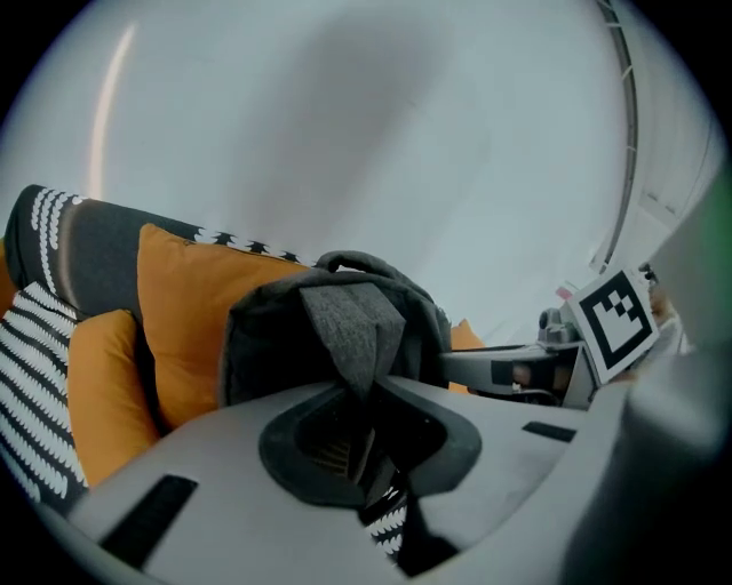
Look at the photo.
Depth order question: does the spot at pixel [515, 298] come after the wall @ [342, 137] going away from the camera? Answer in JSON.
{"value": true}
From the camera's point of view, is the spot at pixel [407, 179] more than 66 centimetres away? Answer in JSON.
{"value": false}
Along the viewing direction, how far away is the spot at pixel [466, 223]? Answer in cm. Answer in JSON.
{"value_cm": 40.9}
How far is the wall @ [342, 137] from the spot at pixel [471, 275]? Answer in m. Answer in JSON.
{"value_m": 0.567}
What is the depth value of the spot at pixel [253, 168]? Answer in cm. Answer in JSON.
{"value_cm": 22.2}
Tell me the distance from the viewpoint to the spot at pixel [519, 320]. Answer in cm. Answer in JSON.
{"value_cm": 103.7}
